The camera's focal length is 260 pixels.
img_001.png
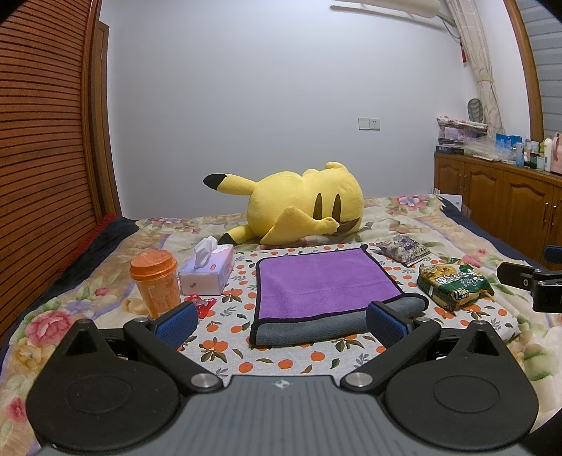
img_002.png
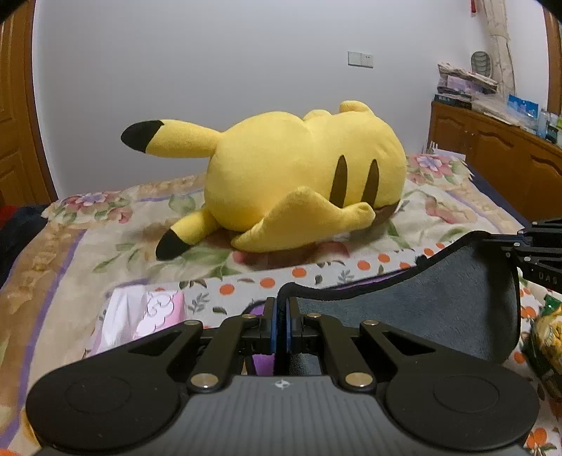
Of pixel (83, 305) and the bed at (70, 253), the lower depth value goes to pixel (83, 305).
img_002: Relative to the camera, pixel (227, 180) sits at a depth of 15.4 in.
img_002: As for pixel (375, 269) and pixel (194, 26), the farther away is pixel (194, 26).
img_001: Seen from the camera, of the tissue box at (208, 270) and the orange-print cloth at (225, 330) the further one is the tissue box.
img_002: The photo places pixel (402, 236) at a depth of 19.7 in.
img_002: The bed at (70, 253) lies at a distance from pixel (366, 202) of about 23.5 in.
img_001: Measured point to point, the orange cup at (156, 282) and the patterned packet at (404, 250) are 22.5 in apart.
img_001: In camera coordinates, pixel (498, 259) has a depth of 23.6 in.
